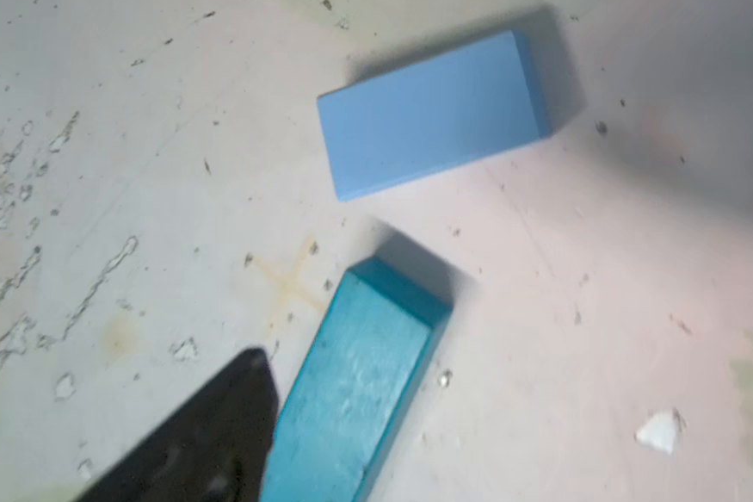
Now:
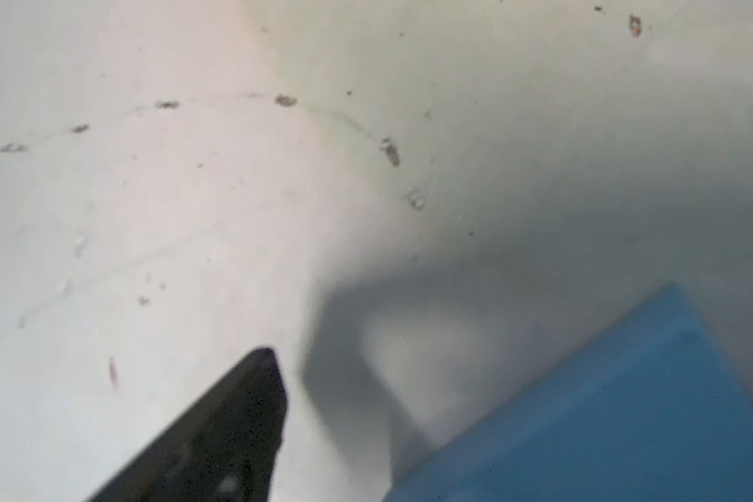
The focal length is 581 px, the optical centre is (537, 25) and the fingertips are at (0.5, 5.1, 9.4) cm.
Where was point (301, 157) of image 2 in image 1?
[281, 20]
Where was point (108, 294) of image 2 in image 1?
[197, 125]
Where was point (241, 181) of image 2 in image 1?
[253, 42]
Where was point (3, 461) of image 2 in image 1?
[159, 230]
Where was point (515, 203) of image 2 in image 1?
[395, 9]
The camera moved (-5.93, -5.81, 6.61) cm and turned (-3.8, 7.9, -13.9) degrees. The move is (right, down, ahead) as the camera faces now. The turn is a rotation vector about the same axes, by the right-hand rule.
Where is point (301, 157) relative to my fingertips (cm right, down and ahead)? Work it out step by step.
Same point in image 1: (281, 20)
Lens distortion: small
With the camera's turn undone = (281, 20) rotated by (3.8, -7.9, 13.9) degrees = (192, -97)
Disparity in y = -97 − 157 = -254 px
Pixels from centre = -97 − 25 = -122 px
Depth = (focal length × move down − pixels from centre × move ahead) ÷ disparity = (581 × (-5.81) − (-122) × 6.61) ÷ (-254) = (-3375.61 − (-806.42)) ÷ (-254) = -2569.19 ÷ (-254) = 10.1 cm
Right of the camera ≈ -4.1 cm
Down from the camera ≈ 2.1 cm
Offset = (right, down, depth) − fingertips = (-4.1, 2.1, 10.1) − (0.5, 5.1, 9.4) = (-4.6, -3.0, 0.7) cm
Would closing now pinch that exact spot? no
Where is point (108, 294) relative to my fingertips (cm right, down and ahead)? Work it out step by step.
Same point in image 1: (197, 125)
Lens distortion: small
With the camera's turn undone = (197, 125) rotated by (3.8, -7.9, 13.9) degrees = (71, -9)
Disparity in y = -9 − 294 = -303 px
Pixels from centre = -9 − 25 = -34 px
Depth = (focal length × move down − pixels from centre × move ahead) ÷ disparity = (581 × (-5.81) − (-34) × 6.61) ÷ (-303) = (-3375.61 − (-224.74)) ÷ (-303) = -3150.87 ÷ (-303) = 10.4 cm
Right of the camera ≈ -7.7 cm
Down from the camera ≈ 4.5 cm
Offset = (right, down, depth) − fingertips = (-7.7, 4.5, 10.4) − (0.5, 5.1, 9.4) = (-8.2, -0.6, 1.0) cm
Would closing now pinch that exact spot? no
